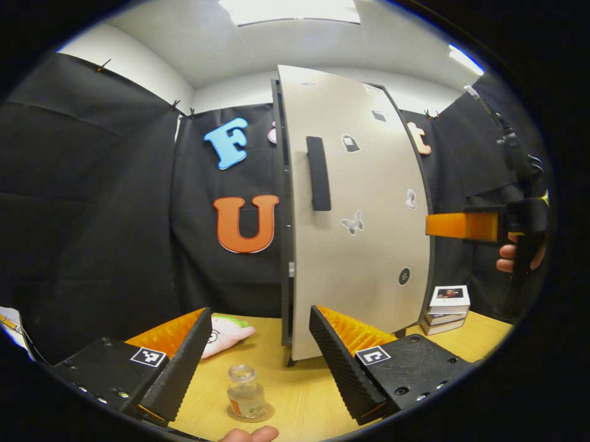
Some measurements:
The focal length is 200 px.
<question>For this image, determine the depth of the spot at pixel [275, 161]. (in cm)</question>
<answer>Approx. 90.4 cm.</answer>
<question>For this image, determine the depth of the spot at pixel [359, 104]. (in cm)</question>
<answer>Approx. 40.2 cm.</answer>
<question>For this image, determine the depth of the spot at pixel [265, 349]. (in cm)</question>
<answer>Approx. 48.5 cm.</answer>
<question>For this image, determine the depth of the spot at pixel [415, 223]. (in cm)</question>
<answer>Approx. 40.1 cm.</answer>
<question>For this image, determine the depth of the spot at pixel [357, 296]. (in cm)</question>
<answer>Approx. 34.3 cm.</answer>
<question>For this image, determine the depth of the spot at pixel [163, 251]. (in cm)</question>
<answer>Approx. 73.1 cm.</answer>
